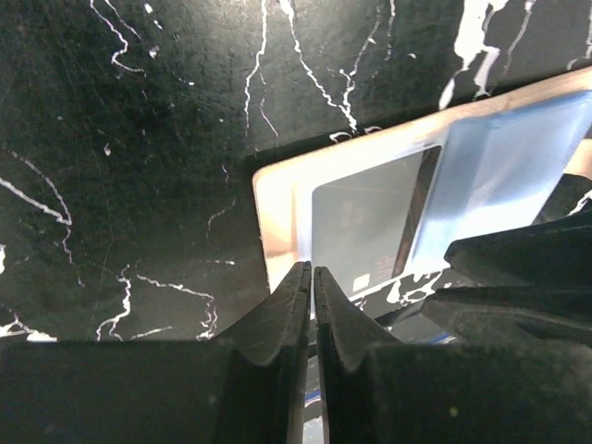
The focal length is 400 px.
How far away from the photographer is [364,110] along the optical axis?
129 millimetres

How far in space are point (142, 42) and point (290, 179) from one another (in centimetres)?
5.8

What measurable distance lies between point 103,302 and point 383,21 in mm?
131

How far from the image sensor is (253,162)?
0.415 ft

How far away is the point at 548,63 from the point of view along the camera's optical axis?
146mm

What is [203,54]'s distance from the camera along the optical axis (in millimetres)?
98

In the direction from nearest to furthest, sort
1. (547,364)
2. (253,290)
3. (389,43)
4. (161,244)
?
1. (547,364)
2. (389,43)
3. (161,244)
4. (253,290)

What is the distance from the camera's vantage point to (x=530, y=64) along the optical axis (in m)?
0.14

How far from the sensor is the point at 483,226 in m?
0.20

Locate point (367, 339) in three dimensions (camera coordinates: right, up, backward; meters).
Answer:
(0.014, -0.024, -0.079)

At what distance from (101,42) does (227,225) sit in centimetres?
7.0

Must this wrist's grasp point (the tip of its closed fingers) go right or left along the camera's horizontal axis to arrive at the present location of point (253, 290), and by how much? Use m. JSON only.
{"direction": "left", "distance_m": 0.024}

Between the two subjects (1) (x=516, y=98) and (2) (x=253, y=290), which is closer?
(1) (x=516, y=98)

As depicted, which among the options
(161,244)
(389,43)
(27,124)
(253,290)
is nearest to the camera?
(27,124)

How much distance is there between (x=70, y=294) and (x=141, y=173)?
0.179ft

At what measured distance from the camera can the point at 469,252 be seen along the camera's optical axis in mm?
160

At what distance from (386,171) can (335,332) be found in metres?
0.08

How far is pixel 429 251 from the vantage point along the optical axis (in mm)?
198

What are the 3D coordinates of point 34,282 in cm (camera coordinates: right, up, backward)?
(-8.1, -1.9, -12.8)

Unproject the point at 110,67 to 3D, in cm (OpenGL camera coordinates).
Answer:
(-4.2, 3.5, -9.2)

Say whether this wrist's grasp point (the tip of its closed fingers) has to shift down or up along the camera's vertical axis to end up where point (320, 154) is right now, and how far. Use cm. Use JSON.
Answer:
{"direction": "up", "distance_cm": 4.1}

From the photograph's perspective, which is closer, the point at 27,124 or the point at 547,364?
the point at 547,364

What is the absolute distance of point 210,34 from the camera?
9.5 cm

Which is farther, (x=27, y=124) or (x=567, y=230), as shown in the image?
(x=567, y=230)

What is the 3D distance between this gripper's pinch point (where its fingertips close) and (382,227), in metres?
0.04

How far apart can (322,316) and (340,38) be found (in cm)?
7.4

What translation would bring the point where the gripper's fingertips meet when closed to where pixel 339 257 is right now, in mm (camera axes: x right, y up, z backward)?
(14, 4, -23)
